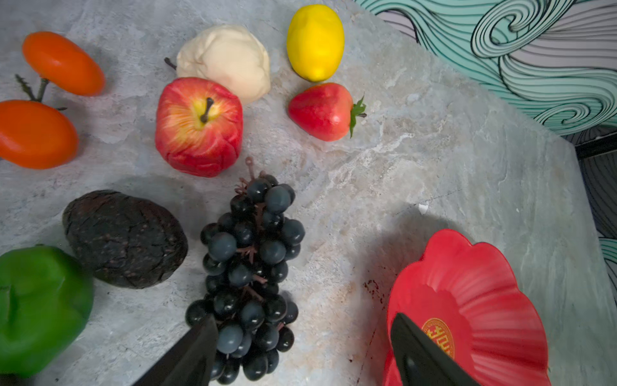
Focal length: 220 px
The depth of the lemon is 23.6 cm.
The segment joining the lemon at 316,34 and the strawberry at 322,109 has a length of 7.9 cm.
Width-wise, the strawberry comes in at 7.2 cm.
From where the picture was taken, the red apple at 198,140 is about 15.1 cm away.
